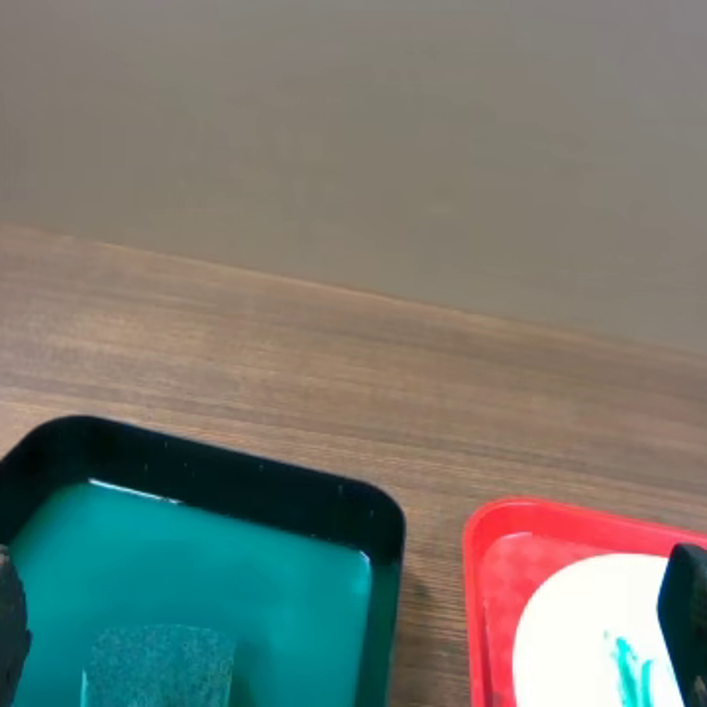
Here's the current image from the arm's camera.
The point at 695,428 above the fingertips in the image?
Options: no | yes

yes

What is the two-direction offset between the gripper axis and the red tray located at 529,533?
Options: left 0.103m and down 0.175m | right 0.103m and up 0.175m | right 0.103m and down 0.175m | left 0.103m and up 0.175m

right 0.103m and down 0.175m

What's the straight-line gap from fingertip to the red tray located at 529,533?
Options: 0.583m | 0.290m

0.290m

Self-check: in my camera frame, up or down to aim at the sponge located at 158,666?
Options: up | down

down

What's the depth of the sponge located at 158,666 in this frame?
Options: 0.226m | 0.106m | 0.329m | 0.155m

0.226m

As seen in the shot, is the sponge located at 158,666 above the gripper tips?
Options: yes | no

no

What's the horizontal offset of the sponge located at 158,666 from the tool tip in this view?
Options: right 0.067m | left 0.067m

left 0.067m

